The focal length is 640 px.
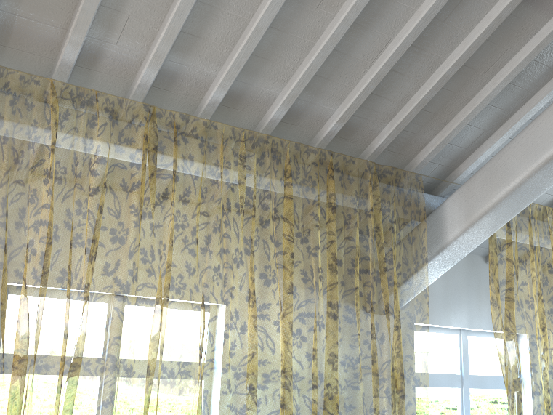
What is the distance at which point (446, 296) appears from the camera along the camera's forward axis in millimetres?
5773

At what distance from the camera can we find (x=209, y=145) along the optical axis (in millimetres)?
9437

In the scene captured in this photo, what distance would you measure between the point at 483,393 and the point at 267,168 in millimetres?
4570

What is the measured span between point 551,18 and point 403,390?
9989 millimetres

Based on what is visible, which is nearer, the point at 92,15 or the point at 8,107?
the point at 92,15

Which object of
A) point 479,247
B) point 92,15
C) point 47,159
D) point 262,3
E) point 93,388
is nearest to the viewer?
point 92,15

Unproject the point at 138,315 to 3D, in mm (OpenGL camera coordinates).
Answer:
(-1879, -1472, -8799)

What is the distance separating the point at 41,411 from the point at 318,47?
6.64 meters

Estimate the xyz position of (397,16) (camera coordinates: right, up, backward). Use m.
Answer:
(0.68, 1.08, -3.61)

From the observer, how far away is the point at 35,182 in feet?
29.9

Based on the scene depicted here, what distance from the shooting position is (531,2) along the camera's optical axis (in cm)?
372

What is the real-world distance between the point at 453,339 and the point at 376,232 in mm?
8521

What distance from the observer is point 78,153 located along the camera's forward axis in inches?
340

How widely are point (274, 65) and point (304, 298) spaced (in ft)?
19.7

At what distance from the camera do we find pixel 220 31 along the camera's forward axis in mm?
3444

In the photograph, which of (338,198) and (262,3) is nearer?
(262,3)

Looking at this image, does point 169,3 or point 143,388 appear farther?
point 143,388

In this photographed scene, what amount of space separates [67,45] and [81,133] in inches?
225

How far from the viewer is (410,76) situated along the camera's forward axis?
4012 mm

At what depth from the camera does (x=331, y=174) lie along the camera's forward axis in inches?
577

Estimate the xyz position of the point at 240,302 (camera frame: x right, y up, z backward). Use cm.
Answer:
(-50, -134, -910)

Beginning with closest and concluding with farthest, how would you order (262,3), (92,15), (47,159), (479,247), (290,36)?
(92,15), (262,3), (290,36), (479,247), (47,159)

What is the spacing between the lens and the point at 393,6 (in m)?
3.54
